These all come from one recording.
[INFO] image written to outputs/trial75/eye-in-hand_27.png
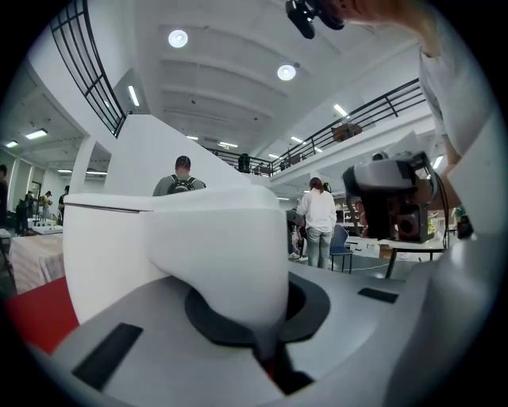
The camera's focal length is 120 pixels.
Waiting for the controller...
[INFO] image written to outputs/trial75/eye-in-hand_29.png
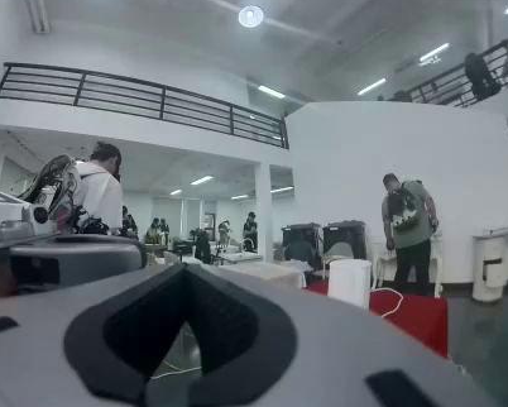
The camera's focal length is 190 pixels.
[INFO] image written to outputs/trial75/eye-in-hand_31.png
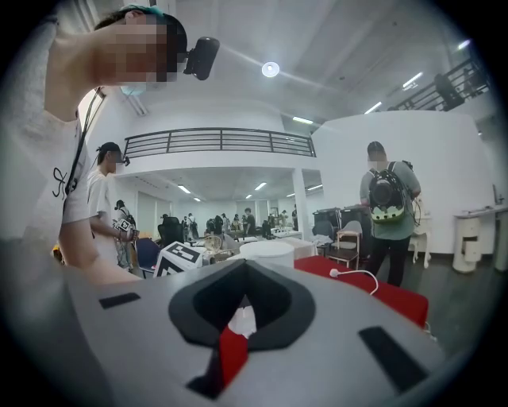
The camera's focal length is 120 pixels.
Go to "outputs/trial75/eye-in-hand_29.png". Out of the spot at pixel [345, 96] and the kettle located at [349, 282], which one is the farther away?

spot at pixel [345, 96]

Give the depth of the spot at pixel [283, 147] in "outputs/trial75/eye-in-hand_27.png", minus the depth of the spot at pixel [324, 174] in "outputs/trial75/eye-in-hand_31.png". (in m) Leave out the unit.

2.60

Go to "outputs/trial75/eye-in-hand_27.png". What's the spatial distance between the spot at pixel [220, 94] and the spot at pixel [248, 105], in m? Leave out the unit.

1.16

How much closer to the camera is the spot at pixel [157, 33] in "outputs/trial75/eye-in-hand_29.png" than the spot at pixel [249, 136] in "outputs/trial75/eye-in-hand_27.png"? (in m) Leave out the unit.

3.12

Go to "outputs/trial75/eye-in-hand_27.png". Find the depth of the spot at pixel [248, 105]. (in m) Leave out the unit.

3.94

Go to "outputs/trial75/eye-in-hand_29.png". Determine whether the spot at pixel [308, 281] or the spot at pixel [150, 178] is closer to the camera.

spot at pixel [308, 281]

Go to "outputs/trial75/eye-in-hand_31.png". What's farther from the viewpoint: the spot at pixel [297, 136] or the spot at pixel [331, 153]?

spot at pixel [297, 136]

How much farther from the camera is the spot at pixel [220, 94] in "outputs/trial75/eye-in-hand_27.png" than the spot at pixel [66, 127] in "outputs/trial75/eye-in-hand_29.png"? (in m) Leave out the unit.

1.73

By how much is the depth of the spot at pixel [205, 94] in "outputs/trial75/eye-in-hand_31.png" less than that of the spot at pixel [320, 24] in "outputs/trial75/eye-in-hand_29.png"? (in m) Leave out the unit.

0.56

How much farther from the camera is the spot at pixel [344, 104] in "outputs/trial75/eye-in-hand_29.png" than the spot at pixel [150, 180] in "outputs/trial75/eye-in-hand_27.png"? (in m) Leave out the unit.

1.09

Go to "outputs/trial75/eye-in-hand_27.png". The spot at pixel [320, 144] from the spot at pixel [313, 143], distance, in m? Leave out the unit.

0.31

